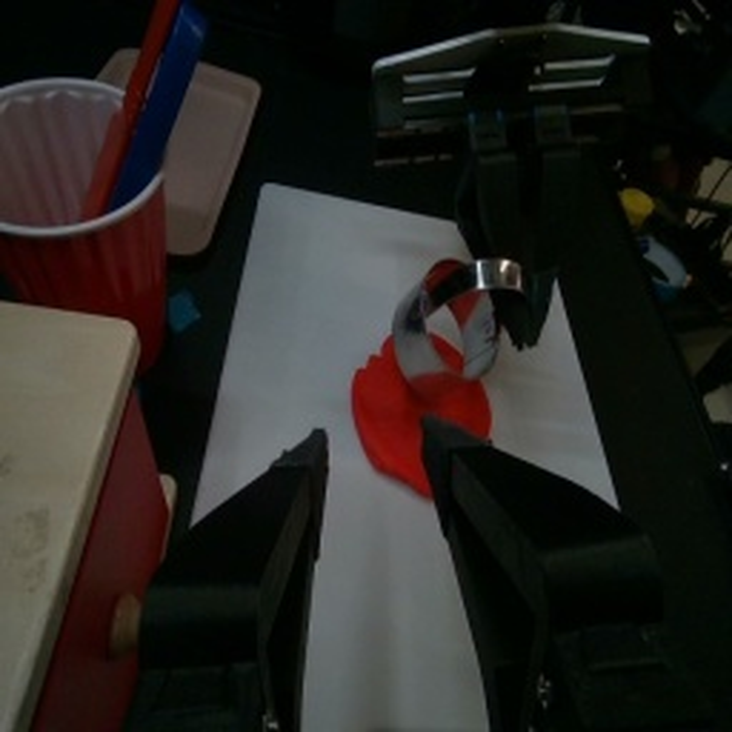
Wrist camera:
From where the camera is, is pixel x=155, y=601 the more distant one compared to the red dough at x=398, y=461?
no

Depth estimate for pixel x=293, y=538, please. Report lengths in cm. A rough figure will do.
9

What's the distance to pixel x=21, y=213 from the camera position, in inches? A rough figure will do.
9

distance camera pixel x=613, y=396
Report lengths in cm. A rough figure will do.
34

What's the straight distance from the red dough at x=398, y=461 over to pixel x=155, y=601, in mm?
209

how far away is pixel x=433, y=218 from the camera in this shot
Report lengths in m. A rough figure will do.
0.40

